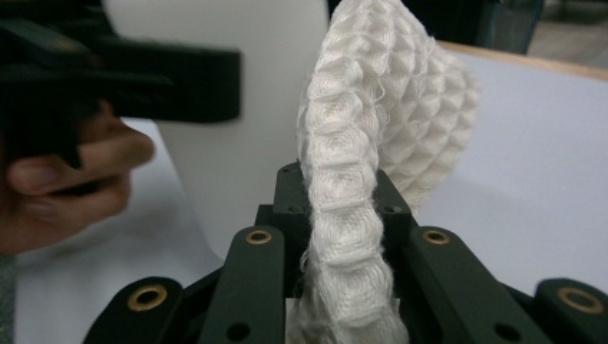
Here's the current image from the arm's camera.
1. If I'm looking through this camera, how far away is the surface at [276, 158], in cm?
14.4 centimetres.
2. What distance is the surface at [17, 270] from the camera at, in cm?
20.0 centimetres.
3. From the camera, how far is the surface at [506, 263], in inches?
6.6 inches.
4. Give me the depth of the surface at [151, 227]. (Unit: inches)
8.6 inches.
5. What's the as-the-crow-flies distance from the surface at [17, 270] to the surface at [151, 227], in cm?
8.3 centimetres.
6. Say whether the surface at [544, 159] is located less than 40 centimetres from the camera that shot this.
Yes.
